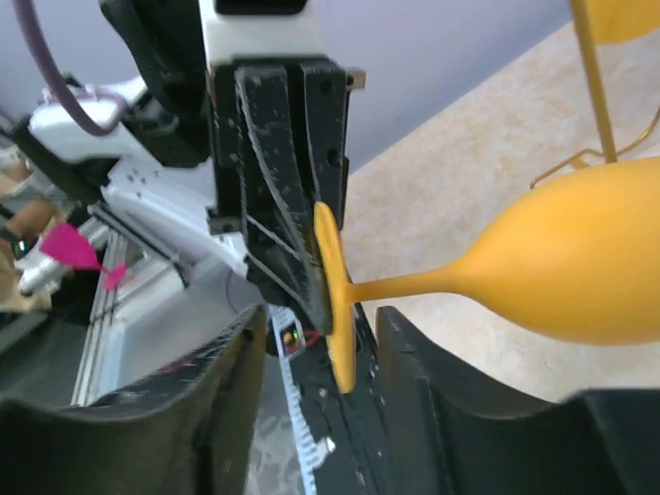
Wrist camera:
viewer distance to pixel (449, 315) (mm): 514
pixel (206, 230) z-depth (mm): 513
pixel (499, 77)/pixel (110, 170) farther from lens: pixel (499, 77)
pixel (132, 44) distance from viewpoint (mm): 270
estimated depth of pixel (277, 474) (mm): 505
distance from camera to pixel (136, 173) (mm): 514
